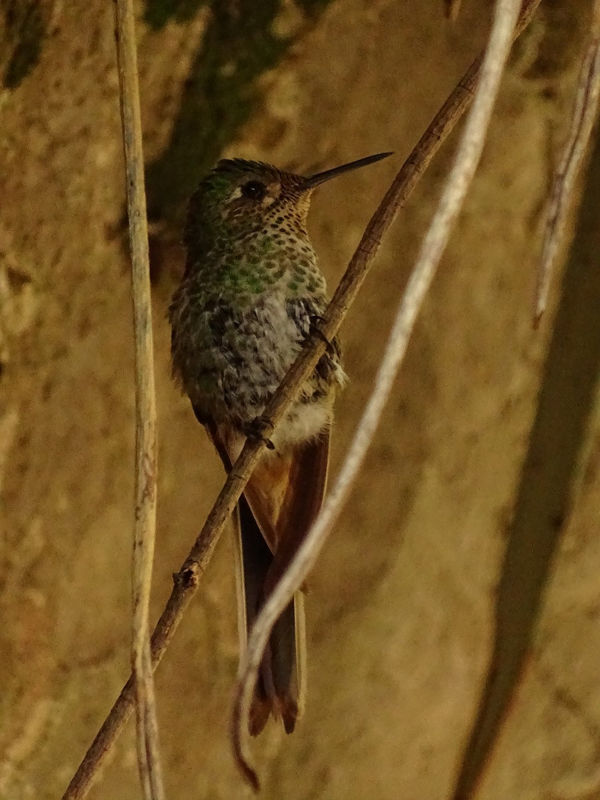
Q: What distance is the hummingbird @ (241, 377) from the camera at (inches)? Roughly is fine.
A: Approximately 9 in
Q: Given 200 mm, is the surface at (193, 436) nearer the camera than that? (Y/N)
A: N
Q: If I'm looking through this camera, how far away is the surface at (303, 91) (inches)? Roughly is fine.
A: Approximately 10 in
